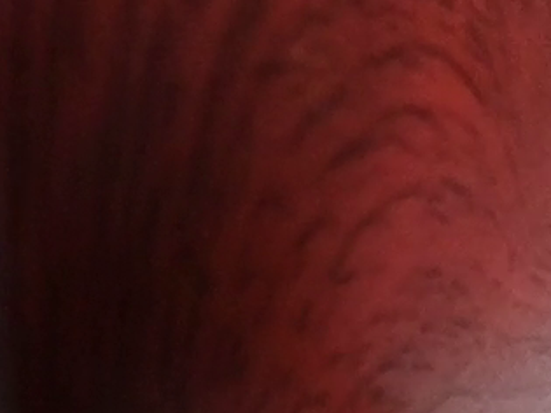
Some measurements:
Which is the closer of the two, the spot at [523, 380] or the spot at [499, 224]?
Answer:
The spot at [499, 224].
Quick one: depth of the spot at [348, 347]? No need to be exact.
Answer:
6 centimetres.
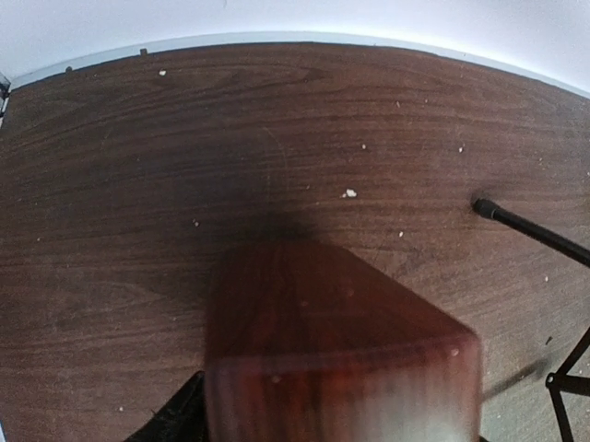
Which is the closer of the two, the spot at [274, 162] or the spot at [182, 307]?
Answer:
The spot at [182, 307].
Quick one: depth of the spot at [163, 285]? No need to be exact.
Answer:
22 centimetres.
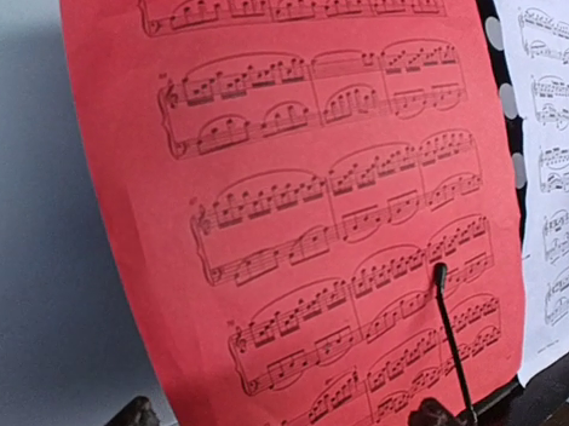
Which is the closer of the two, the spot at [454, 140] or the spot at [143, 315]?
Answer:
The spot at [143, 315].
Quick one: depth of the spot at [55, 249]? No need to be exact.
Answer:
49 centimetres.
